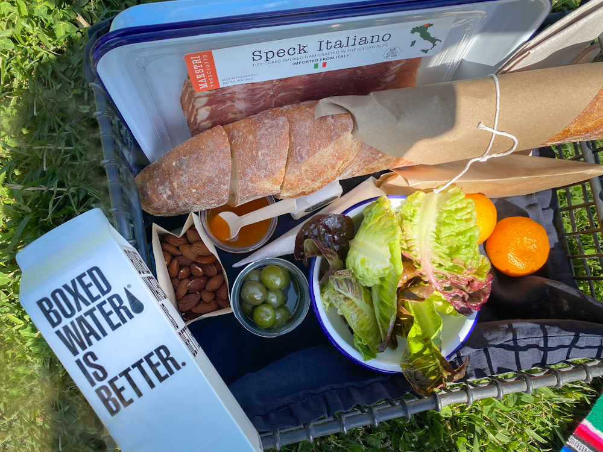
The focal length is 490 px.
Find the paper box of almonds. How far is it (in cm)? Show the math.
Pixel: (191, 271)
Endpoints: (155, 224), (211, 316)
Apparent span = sqrt((211 - 155)^2 + (316 - 224)^2) = 108 px
Physical span: about 9.9 cm
Depth = focal length * physical span / apparent span = 490 * 9.9 / 108 = 44.9 cm
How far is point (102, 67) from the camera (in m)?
0.357
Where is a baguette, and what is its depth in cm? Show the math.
Pixel: (258, 161)
Endpoints: (138, 185), (413, 163)
Apparent span = sqrt((413 - 138)^2 + (185 - 163)^2) = 276 px
Physical span: about 24.2 cm
Depth = focal length * physical span / apparent span = 490 * 24.2 / 276 = 43.0 cm
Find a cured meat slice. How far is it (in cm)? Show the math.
Pixel: (290, 92)
Endpoints: (184, 110), (417, 69)
Apparent span = sqrt((417 - 184)^2 + (110 - 69)^2) = 237 px
Physical span: about 21.1 cm
Depth = focal length * physical span / apparent span = 490 * 21.1 / 237 = 43.6 cm
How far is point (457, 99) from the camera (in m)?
0.409
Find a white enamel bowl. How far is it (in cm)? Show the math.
Pixel: (344, 334)
Endpoints: (309, 267), (448, 357)
Apparent span = sqrt((448 - 309)^2 + (357 - 267)^2) = 166 px
Physical span: about 14.2 cm
Depth = focal length * physical span / apparent span = 490 * 14.2 / 166 = 41.9 cm
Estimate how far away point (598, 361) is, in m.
0.445
